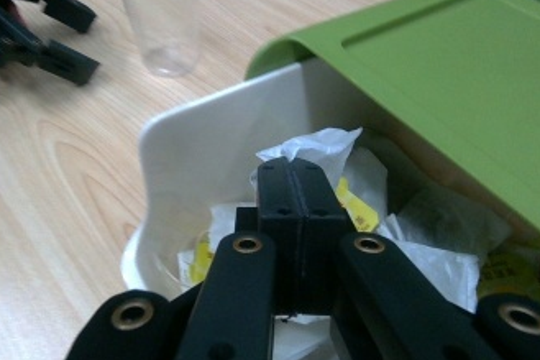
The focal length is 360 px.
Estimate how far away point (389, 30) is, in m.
0.131
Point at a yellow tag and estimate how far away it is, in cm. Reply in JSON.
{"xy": [363, 216], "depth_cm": 15.0}
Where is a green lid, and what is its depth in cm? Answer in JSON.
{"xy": [470, 55], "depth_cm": 12.5}
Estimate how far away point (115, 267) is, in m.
0.201
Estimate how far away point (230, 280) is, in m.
0.063
